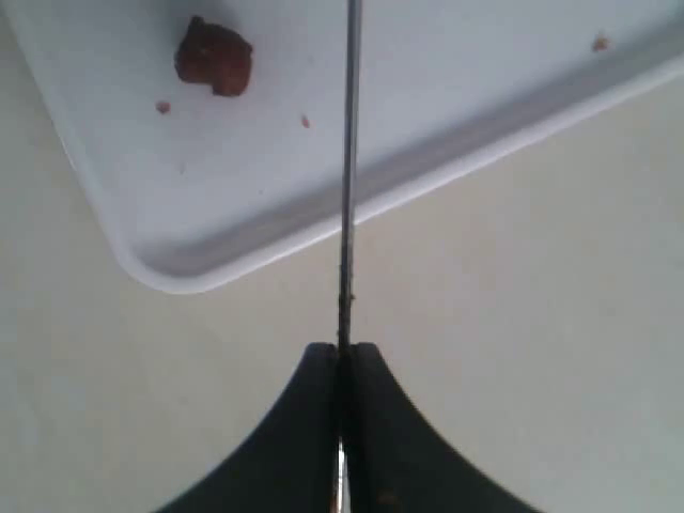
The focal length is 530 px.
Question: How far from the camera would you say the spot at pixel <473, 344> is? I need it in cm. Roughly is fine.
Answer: 20

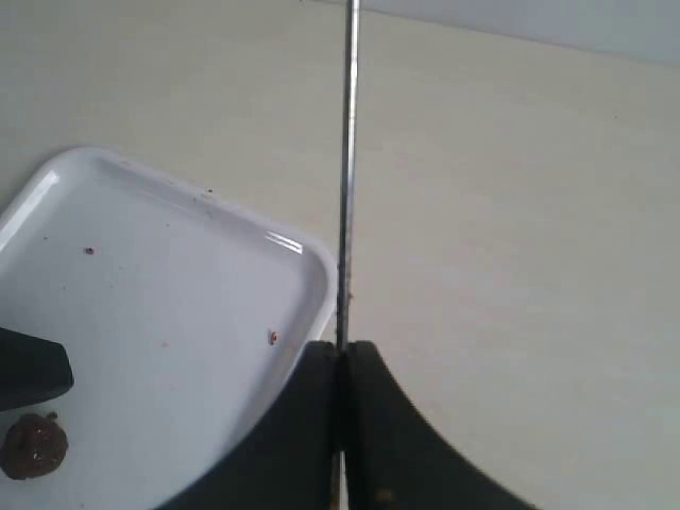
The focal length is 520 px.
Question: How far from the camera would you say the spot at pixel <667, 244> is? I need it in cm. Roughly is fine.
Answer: 27

